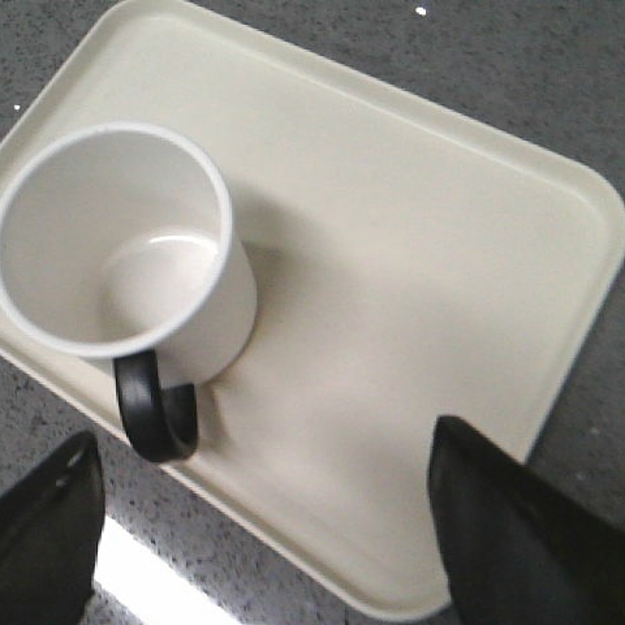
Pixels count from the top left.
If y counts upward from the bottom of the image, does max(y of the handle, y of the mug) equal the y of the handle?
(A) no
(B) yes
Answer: A
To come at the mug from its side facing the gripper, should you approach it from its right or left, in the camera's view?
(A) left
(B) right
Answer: B
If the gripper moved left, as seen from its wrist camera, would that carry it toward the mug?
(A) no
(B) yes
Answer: B
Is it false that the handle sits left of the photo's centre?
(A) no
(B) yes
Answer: A
